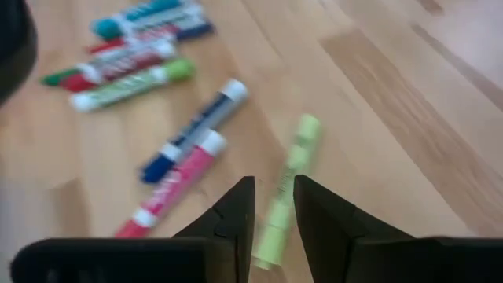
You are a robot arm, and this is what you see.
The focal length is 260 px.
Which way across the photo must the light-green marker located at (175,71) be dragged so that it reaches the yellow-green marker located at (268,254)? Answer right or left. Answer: right
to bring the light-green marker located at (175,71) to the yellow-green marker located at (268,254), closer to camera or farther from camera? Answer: closer
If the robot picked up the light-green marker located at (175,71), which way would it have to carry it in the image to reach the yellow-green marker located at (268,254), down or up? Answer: down
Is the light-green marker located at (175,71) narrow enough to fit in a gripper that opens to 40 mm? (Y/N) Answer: Y
